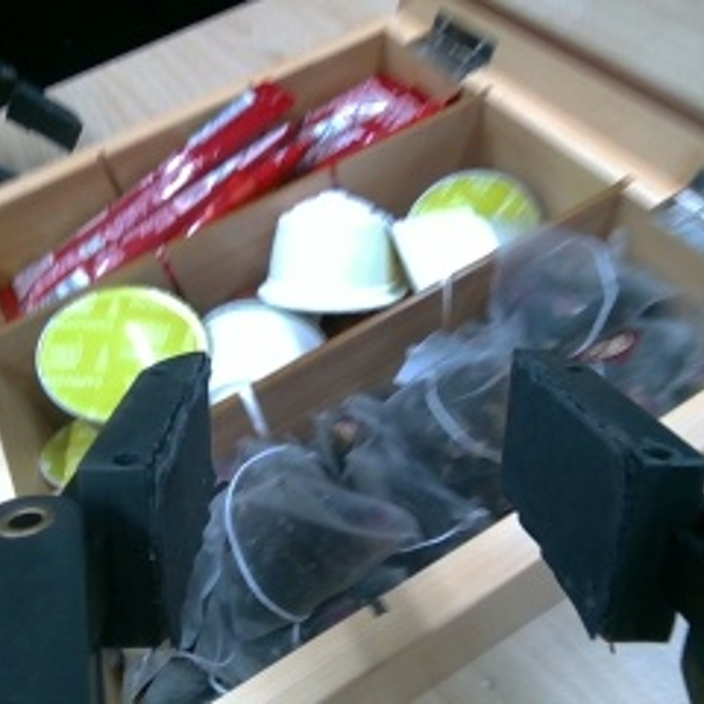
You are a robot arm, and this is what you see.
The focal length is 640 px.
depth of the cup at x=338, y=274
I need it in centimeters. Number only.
21.1
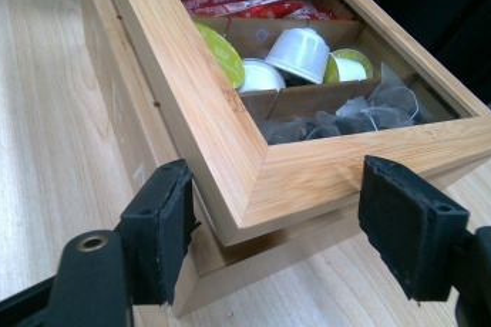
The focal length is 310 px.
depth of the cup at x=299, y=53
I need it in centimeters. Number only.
21.4
